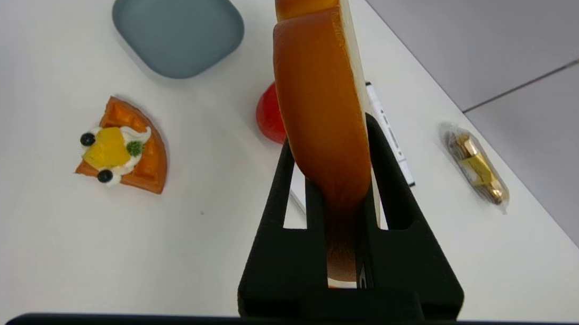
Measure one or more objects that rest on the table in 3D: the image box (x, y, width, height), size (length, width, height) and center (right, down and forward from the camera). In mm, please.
1. wrapped snack packet: [443, 125, 67, 86], [128, 32, 40], [260, 11, 477] mm

